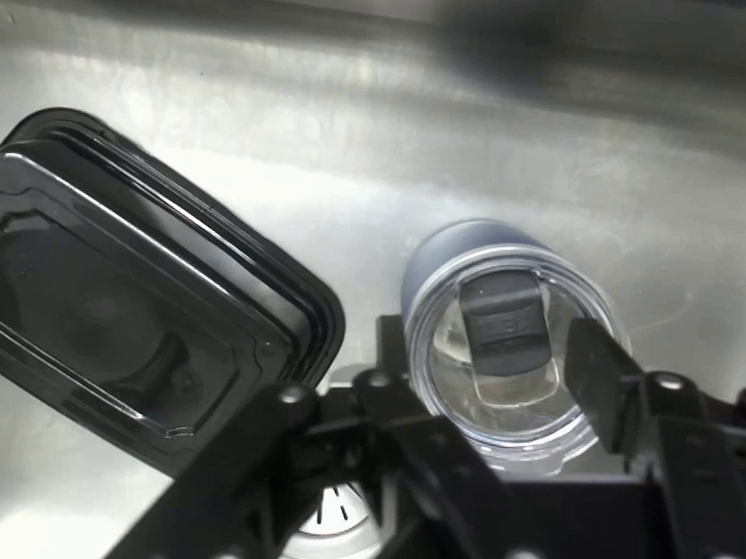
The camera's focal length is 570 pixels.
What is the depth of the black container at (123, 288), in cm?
30.1
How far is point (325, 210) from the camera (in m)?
0.324
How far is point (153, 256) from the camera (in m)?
0.279
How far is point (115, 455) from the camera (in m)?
0.359
